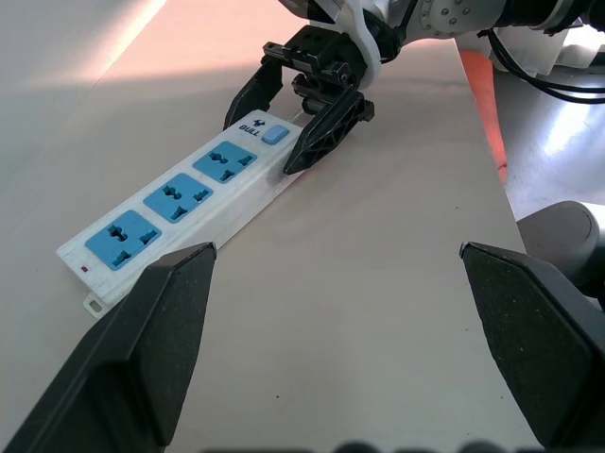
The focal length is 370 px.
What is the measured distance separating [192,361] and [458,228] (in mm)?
207

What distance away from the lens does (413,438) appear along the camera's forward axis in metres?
0.169

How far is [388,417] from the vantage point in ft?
0.577

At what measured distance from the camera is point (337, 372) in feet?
0.625

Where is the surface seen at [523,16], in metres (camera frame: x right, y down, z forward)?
(0.167, -0.161, 0.278)

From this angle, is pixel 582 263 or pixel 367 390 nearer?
pixel 367 390

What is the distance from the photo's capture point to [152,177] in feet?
0.971

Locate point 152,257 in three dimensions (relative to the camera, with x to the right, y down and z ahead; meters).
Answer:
(-0.086, 0.016, 0.213)

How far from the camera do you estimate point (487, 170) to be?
276mm

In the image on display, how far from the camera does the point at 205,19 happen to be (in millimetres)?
498

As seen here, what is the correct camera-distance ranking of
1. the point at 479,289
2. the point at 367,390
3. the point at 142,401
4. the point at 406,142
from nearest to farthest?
1. the point at 142,401
2. the point at 479,289
3. the point at 367,390
4. the point at 406,142

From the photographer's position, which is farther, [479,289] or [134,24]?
[134,24]

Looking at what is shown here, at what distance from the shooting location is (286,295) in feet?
0.729

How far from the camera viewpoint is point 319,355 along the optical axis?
197 mm

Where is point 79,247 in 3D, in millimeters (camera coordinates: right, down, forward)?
(-134, 12, 223)

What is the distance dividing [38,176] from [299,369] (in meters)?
0.274

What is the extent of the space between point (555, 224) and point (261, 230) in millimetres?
302

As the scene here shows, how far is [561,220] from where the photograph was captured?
0.368 m

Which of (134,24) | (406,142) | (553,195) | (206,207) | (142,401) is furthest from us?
(553,195)

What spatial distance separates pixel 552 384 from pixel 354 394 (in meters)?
0.130

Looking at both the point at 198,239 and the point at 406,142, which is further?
the point at 406,142

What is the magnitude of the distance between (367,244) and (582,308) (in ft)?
0.578
